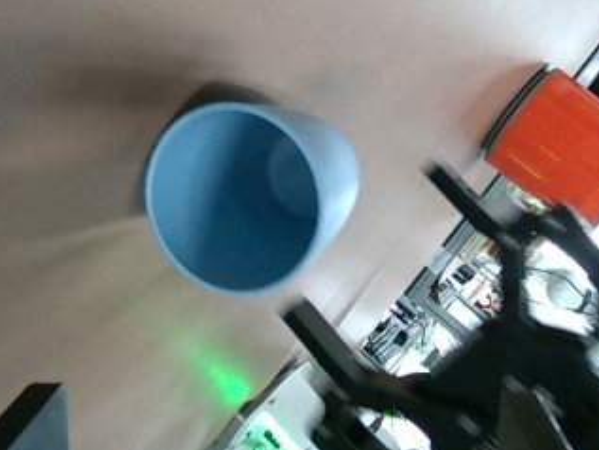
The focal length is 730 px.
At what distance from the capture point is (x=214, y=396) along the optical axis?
745 mm

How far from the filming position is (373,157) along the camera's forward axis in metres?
0.610

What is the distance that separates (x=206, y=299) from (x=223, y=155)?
0.580ft

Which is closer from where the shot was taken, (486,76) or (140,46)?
(140,46)

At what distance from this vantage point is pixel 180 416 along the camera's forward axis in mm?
690

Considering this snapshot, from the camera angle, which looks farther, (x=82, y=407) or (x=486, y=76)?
(x=486, y=76)

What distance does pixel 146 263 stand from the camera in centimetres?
38.2

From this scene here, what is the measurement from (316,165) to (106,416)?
29.6 centimetres

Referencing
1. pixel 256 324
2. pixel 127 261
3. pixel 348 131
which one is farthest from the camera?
pixel 256 324

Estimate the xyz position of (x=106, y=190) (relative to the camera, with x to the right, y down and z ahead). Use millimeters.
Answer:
(-77, -15, 298)

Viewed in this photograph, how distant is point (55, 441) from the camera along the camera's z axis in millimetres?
154

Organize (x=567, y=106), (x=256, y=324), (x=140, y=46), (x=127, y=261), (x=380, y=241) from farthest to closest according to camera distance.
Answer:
(x=567, y=106) > (x=380, y=241) > (x=256, y=324) > (x=127, y=261) > (x=140, y=46)

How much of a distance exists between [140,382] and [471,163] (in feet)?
2.449

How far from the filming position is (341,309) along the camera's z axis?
103.5 centimetres

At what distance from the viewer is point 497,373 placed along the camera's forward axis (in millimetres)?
428

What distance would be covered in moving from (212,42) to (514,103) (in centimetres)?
85.8

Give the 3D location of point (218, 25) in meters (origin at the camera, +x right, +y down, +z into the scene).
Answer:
(-0.031, -0.077, 0.278)

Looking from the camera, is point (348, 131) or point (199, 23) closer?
point (199, 23)

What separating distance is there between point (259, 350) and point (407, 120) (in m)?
0.302

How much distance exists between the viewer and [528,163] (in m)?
1.066

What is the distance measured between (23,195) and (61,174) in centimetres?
1.6

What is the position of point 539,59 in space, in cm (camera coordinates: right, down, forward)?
(33.2, -22.9, 98.3)

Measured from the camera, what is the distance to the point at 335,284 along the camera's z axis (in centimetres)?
87.6
